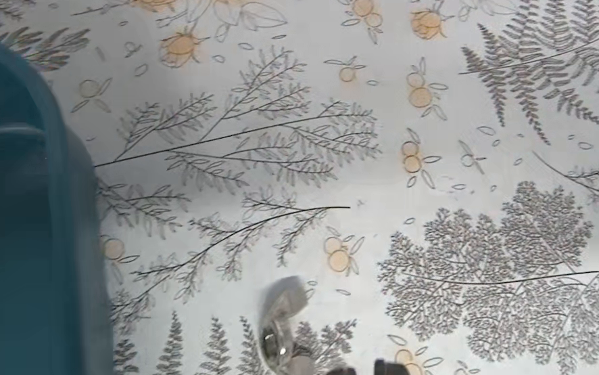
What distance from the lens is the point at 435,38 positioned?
246 millimetres

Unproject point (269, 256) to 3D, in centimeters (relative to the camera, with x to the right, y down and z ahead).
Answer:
(-1.3, 2.9, 22.6)

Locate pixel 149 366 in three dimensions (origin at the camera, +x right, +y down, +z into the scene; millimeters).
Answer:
(-63, 70, 218)

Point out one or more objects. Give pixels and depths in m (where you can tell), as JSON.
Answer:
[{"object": "storage box", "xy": [85, 254]}, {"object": "flowered counter", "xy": [579, 170], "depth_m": 0.236}]

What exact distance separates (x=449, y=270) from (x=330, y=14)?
14.3cm

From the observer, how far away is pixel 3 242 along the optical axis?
22.3 centimetres

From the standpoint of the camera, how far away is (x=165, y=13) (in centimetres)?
24.5

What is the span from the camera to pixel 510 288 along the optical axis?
0.741 ft

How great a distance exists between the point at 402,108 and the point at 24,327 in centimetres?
19.6

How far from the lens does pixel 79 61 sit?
0.239 metres

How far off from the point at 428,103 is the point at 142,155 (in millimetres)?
149

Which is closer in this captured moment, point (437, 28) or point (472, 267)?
point (472, 267)

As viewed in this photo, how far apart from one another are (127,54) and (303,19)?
0.093 meters

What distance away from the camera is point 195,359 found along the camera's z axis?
8.60 inches

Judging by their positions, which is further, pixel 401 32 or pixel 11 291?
pixel 401 32

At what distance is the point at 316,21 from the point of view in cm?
24.6

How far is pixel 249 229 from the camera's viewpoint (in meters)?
0.228
